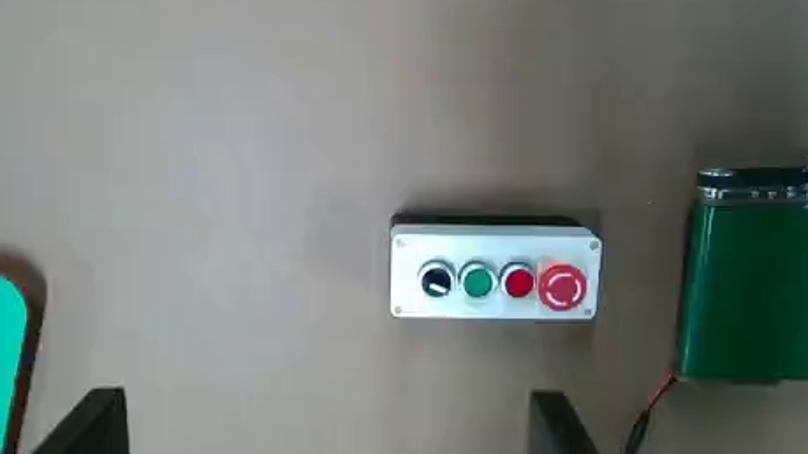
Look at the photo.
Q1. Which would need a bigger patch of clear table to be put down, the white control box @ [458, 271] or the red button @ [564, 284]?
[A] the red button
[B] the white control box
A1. B

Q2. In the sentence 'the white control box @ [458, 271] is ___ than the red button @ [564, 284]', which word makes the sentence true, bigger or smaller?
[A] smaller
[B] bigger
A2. B

